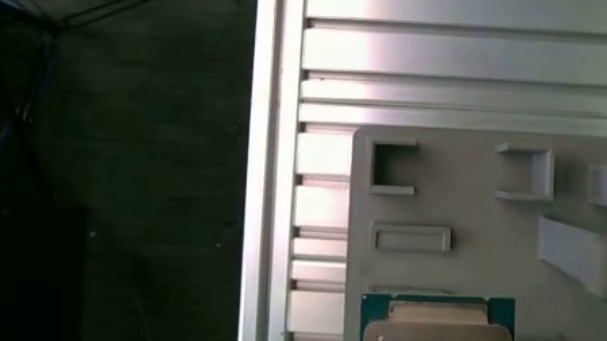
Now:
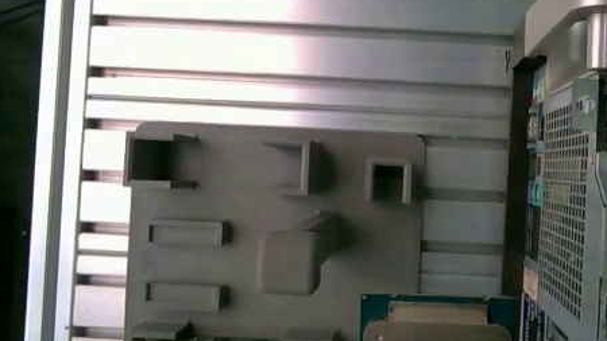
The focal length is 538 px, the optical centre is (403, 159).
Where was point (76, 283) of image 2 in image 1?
[290, 289]
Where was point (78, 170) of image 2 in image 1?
[292, 174]
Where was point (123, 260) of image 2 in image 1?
[339, 265]
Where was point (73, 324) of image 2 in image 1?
[288, 329]
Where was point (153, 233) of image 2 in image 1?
[378, 239]
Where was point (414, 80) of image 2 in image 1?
out of view
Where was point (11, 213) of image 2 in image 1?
[79, 214]
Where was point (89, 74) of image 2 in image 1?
[302, 78]
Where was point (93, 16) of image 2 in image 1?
[306, 19]
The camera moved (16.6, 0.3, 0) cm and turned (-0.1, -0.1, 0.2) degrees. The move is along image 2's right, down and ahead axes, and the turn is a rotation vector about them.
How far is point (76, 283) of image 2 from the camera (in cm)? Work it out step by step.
Match in image 1: (290, 289)
Lens distortion: small
Without the rotation = (290, 289) rotated by (0.1, 0.1, -0.2) degrees = (291, 288)
Shift in x = 291 - 76 = 215 px
Pixels from centre = 291 - 403 = -112 px
Depth = (focal length · move right - pixels from centre · move ahead) / shift = (538 · 16.6 - (-112) · 0) / 215 = (8930.8 - 0) / 215 = 8930.8 / 215 = 41.5 cm
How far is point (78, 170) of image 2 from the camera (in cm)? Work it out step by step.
Match in image 1: (292, 174)
Lens distortion: small
Without the rotation = (292, 174) rotated by (0.1, 0.1, -0.2) degrees = (293, 173)
Shift in x = 293 - 78 = 215 px
Pixels from centre = 293 - 403 = -110 px
Depth = (focal length · move right - pixels from centre · move ahead) / shift = (538 · 16.6 - (-110) · 0) / 215 = (8930.8 - 0) / 215 = 8930.8 / 215 = 41.5 cm
